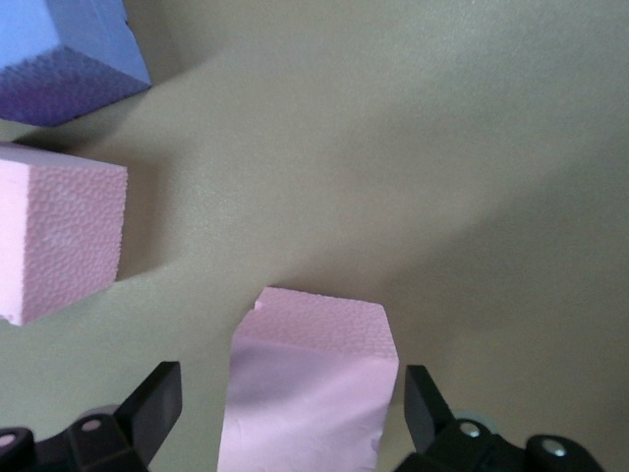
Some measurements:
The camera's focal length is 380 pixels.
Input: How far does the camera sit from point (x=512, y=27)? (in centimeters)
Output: 16.3 cm
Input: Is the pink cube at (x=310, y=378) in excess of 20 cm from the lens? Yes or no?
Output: no
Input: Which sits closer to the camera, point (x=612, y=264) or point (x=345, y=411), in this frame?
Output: point (x=345, y=411)
